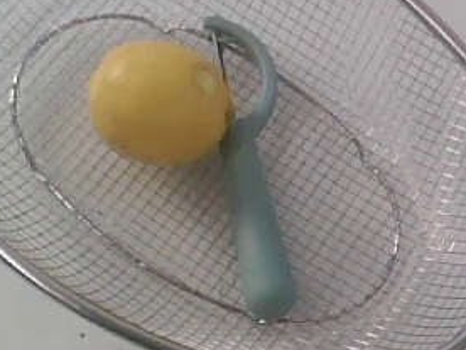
How much jaw opening does the lemon located at (x=157, y=95) require? A rough figure will do. Tell me briefly.
Looks like 63 mm.
